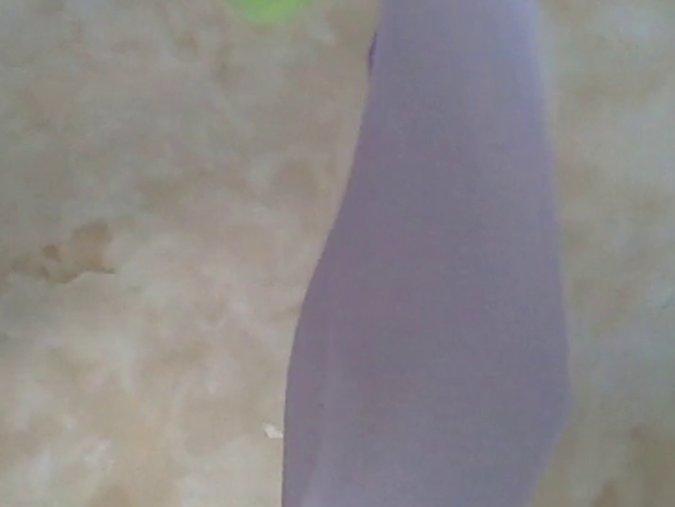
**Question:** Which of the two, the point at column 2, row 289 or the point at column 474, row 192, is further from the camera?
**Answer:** It's the point at column 2, row 289.

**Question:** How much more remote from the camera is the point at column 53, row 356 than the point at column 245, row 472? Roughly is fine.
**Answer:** 4 cm more distance.

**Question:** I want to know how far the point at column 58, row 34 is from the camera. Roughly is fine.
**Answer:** Roughly 37 cm.

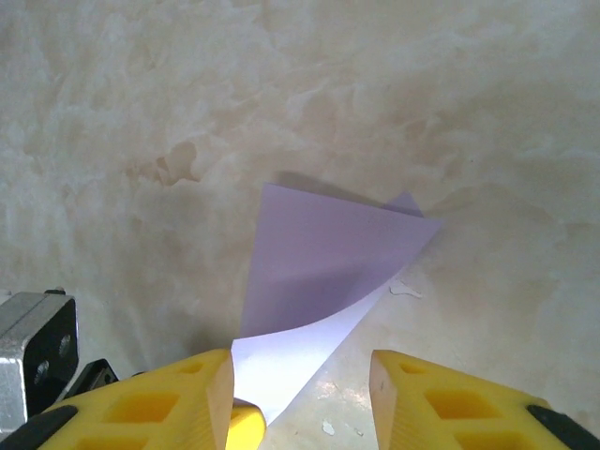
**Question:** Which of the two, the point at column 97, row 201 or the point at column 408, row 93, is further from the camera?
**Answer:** It's the point at column 97, row 201.

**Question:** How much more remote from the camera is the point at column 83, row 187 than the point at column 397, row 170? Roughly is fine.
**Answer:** 14 cm more distance.

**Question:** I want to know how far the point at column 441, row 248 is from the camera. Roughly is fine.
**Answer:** Roughly 15 cm.

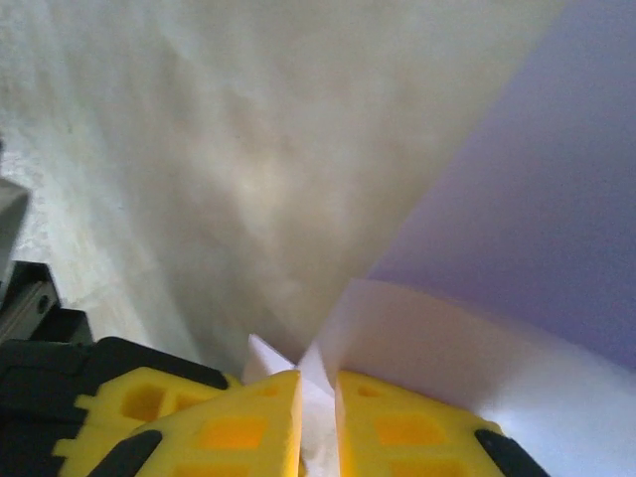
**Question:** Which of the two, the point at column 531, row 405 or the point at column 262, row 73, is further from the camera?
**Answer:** It's the point at column 262, row 73.

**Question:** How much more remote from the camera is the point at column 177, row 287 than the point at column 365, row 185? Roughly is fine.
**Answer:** 7 cm more distance.

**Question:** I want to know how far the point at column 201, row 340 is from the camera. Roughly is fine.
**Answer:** Roughly 15 cm.

